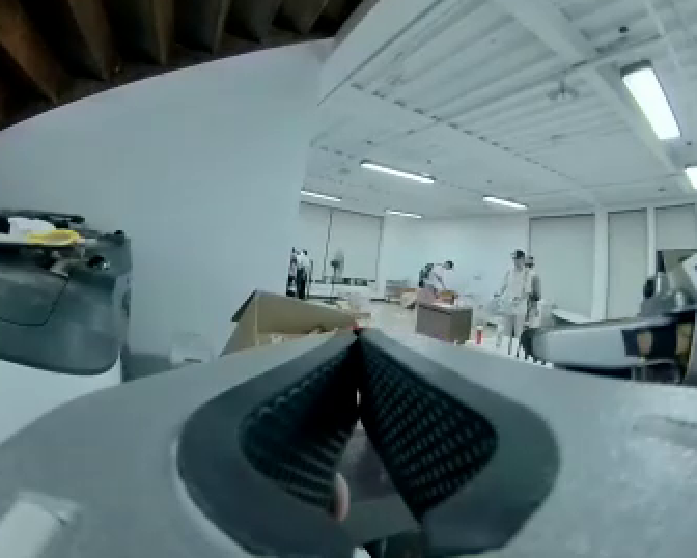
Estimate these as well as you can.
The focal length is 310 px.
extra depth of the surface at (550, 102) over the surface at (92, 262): 1.56 m
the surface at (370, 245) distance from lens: 5.92 m
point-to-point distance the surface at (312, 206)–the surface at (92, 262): 4.99 m
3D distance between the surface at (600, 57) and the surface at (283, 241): 2.26 m
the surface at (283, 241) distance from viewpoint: 1.79 m
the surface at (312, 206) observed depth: 5.36 m
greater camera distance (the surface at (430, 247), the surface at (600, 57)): The surface at (430, 247)
